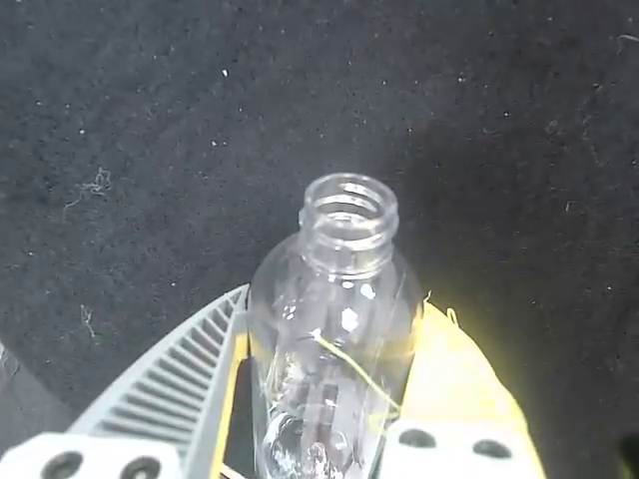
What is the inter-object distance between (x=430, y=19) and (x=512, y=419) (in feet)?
0.346

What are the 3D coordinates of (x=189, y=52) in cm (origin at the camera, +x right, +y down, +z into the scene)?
(-3.5, -5.3, 13.3)

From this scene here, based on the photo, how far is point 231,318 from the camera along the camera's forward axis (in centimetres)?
11.6

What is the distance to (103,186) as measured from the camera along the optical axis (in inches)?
5.99

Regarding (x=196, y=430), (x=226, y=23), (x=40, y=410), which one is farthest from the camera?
(x=40, y=410)

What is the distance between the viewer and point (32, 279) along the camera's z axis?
168 mm

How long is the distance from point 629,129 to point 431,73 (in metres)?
0.067

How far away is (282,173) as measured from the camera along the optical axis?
15.0 cm

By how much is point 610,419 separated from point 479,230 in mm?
121

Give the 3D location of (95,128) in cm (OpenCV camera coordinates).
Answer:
(-6.7, -3.3, 14.4)

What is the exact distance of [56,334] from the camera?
18.0 centimetres

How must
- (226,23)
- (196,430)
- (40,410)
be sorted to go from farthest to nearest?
(40,410), (226,23), (196,430)

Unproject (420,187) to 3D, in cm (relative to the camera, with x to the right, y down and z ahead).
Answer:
(3.8, -1.5, 15.3)

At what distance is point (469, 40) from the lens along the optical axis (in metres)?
0.132

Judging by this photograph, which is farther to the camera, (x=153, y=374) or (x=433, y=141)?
(x=433, y=141)

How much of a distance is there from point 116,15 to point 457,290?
145 millimetres

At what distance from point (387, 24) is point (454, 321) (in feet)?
0.364

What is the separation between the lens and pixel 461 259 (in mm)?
166

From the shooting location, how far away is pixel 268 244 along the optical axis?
0.162 m

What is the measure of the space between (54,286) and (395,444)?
14.5 cm

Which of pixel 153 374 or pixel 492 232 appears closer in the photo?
pixel 153 374

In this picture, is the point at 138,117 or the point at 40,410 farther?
the point at 40,410

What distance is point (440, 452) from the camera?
0.239ft
